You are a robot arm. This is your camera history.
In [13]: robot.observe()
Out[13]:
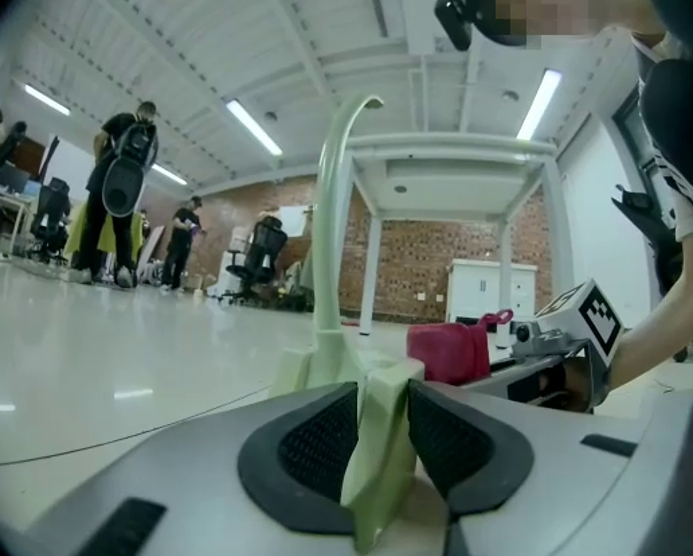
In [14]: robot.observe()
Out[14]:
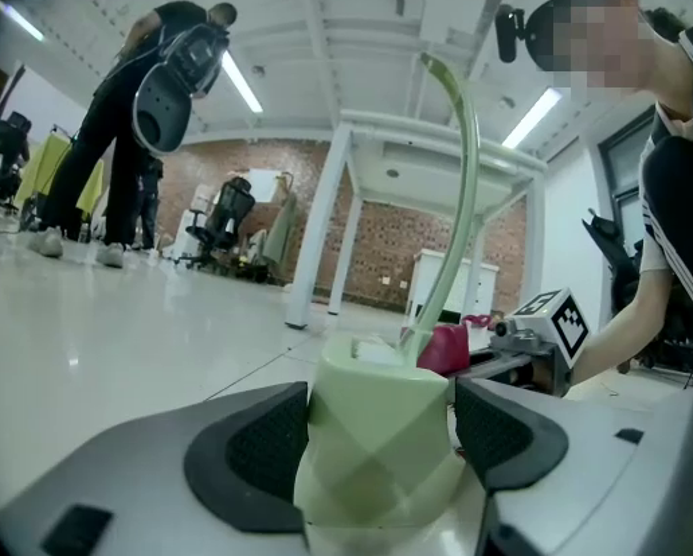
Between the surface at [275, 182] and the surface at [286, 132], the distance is 4.8 ft.
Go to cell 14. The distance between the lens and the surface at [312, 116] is 9.9 ft.
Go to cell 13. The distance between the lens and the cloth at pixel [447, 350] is 0.5 ft.
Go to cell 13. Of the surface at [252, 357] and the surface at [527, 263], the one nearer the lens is the surface at [252, 357].
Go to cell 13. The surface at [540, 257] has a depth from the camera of 6.8 ft.
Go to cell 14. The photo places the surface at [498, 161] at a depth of 1.8 ft.
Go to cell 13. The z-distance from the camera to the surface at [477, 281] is 6.6 ft.
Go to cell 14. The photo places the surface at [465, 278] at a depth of 7.1 ft.
